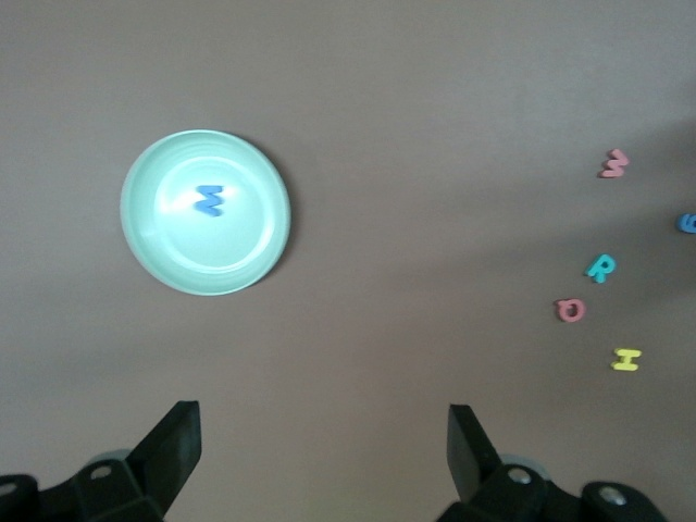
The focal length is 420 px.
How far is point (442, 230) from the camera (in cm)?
54.2
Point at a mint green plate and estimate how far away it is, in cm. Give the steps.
Position in the image: (207, 206)
Endpoints: (121, 212), (289, 212)
Size in pixels = 289 − 121 = 168 px
Real size ≈ 20.2 cm
Distance = focal length × real size / size in pixels = 420 × 20.2 / 168 = 50.5 cm
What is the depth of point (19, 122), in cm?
50.5
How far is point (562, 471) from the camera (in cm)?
61.5
